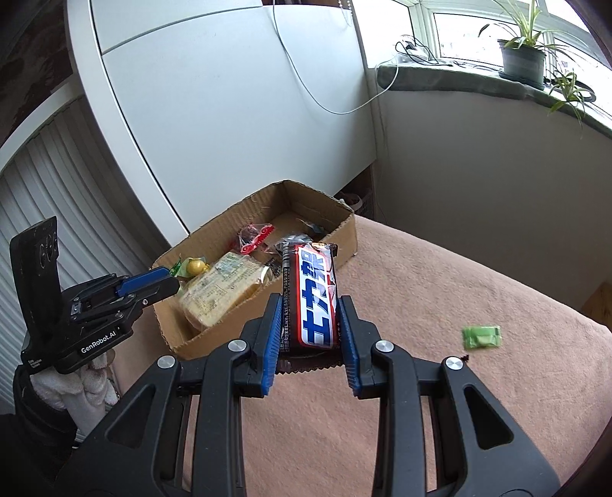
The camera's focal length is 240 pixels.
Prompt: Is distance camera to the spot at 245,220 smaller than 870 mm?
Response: yes

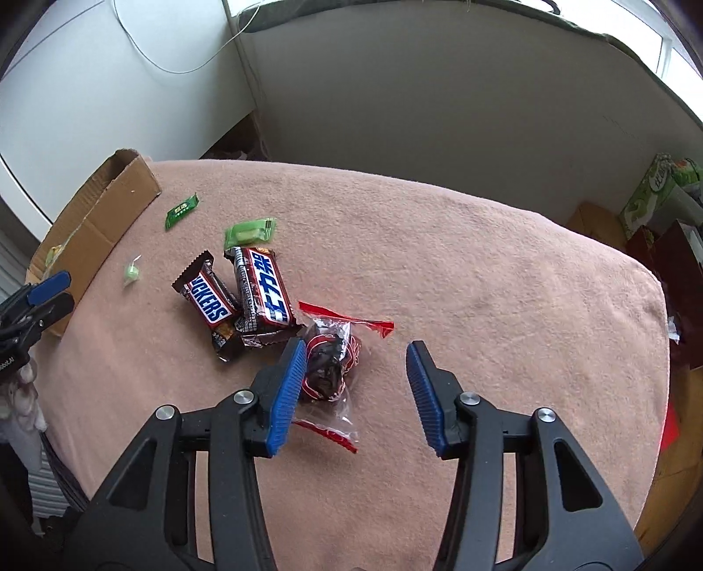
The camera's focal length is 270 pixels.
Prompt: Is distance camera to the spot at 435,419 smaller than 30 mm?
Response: no

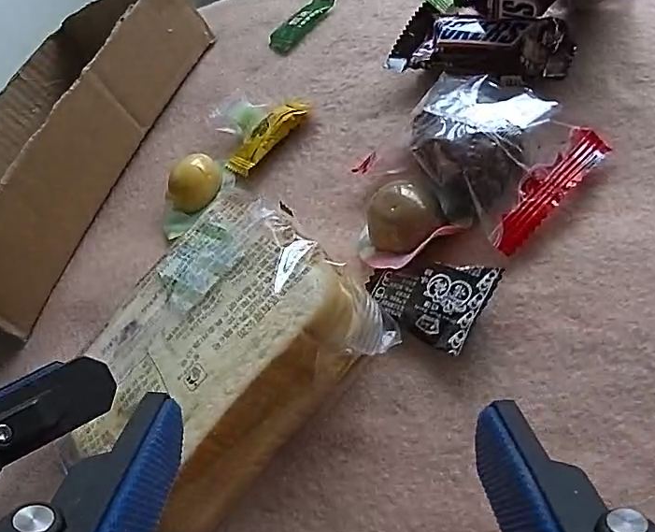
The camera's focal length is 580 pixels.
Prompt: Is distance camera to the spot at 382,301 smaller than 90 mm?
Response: no

